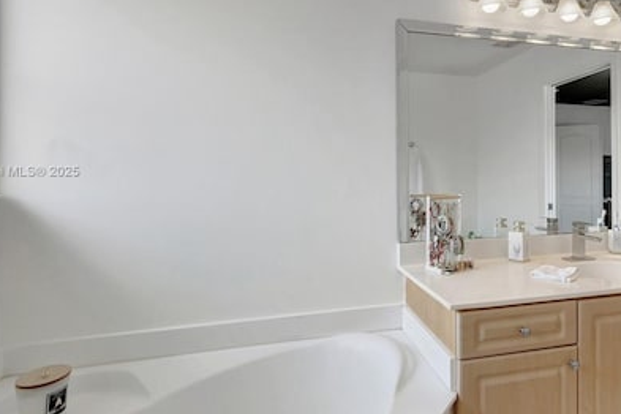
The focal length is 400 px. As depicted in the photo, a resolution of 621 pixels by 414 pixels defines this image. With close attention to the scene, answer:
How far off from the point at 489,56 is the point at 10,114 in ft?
6.64

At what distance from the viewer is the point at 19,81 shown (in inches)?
65.4

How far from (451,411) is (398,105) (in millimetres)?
1244

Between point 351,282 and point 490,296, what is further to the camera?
point 351,282

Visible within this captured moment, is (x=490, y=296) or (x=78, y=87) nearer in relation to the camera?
(x=490, y=296)

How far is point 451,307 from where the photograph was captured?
130 centimetres

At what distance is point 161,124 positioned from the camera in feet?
5.61

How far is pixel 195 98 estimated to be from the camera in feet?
5.61

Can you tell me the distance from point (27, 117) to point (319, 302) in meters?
1.34

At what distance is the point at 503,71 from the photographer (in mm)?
1823

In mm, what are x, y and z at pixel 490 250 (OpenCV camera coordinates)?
(912, 217, 1883)

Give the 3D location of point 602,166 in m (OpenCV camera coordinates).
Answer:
(1.62, -0.22, 1.92)

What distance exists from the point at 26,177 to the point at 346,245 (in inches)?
49.2

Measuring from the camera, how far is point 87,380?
66.9 inches

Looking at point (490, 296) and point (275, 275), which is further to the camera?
point (275, 275)

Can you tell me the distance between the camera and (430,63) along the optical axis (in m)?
1.78

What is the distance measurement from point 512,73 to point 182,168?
63.9 inches

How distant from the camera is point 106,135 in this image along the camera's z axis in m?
1.70

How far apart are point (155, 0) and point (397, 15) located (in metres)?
1.02

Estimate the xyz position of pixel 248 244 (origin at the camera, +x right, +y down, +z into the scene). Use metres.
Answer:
(-0.24, 0.15, 1.79)

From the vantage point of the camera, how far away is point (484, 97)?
1810mm
